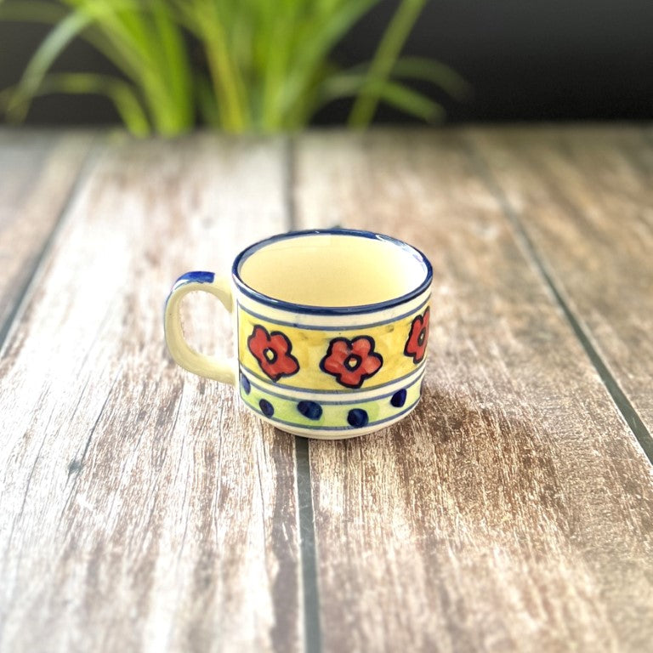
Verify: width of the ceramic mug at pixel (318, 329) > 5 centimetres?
yes
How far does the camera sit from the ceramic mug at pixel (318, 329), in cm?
around 51.2 centimetres
